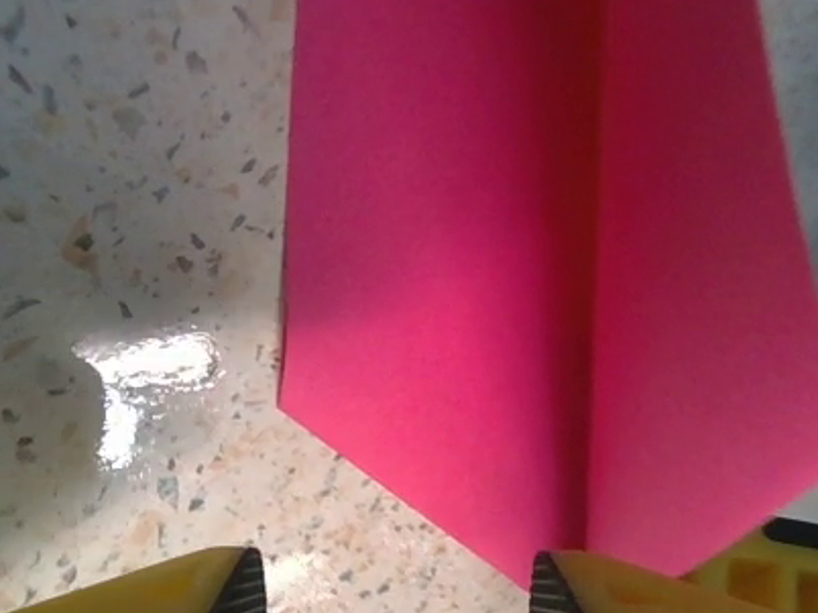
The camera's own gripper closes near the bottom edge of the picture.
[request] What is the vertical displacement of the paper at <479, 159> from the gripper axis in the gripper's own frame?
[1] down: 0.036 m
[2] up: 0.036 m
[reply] [2]
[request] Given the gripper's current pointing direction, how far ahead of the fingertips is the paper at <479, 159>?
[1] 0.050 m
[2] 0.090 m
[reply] [1]
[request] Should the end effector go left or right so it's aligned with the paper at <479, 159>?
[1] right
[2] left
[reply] [1]
